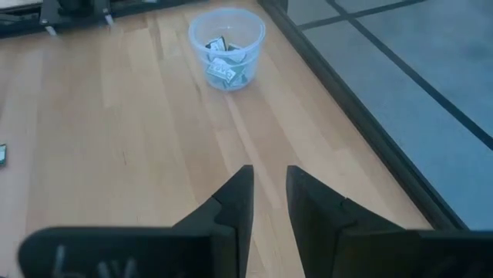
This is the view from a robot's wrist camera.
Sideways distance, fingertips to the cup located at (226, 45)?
1.8 in to the left
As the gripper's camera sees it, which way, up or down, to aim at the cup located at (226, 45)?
up
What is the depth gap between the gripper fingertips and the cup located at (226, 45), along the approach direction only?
roughly 13.4 in
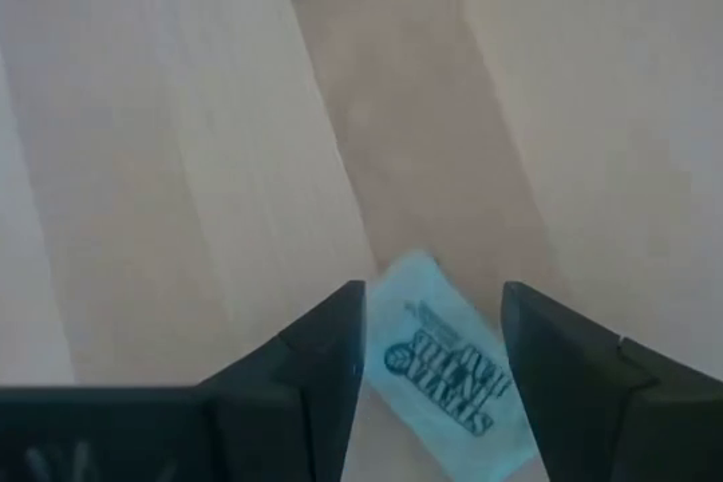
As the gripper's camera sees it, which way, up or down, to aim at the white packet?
down
